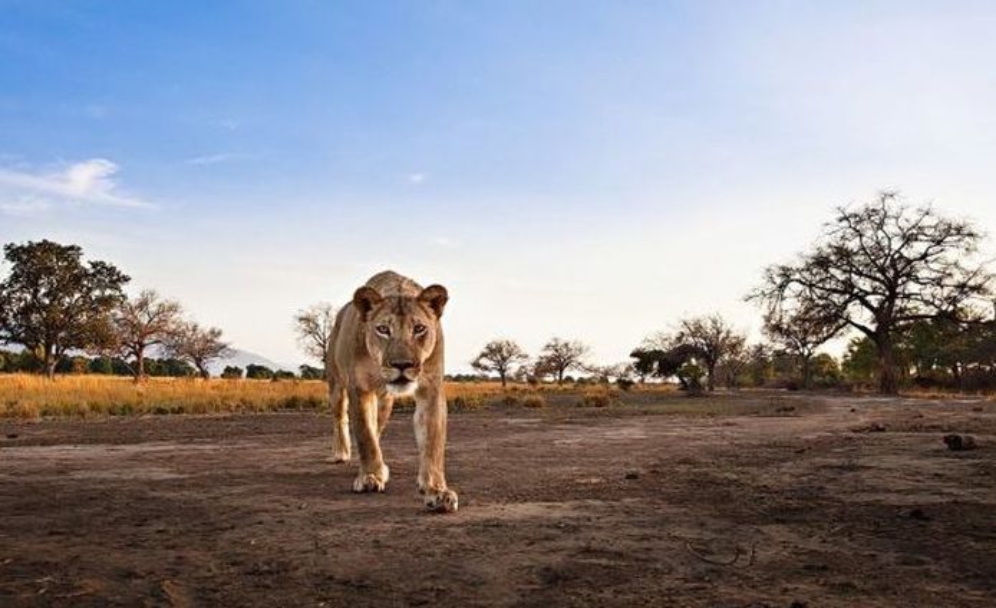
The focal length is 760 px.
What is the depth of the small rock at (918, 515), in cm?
557.4
